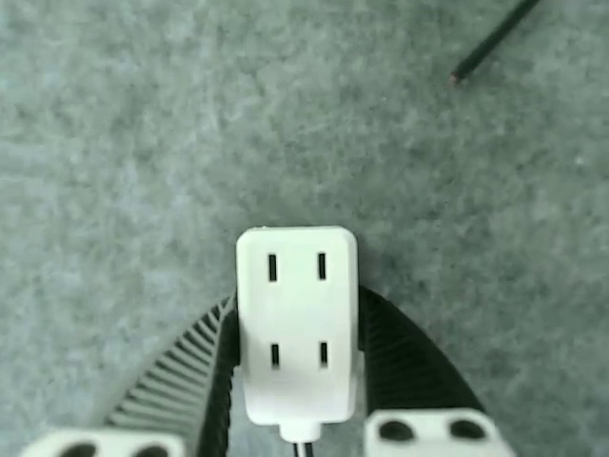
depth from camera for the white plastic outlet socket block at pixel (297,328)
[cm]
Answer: Somewhere near 10.1 centimetres.
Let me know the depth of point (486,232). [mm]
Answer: Looks like 114 millimetres.
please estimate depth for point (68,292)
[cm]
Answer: Looks like 11.8 centimetres.
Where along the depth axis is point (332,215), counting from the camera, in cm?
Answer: Close to 11.3 centimetres.
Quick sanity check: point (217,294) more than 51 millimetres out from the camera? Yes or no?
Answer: Yes
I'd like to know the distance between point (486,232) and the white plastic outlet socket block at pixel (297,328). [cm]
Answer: Roughly 5.6 centimetres in a straight line.
